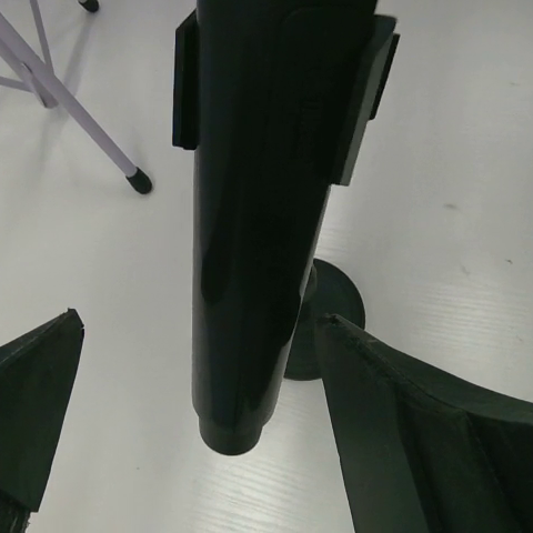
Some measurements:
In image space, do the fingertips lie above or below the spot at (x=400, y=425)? above
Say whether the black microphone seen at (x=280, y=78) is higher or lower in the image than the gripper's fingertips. higher
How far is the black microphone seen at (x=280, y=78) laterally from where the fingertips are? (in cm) 1.8 to the right
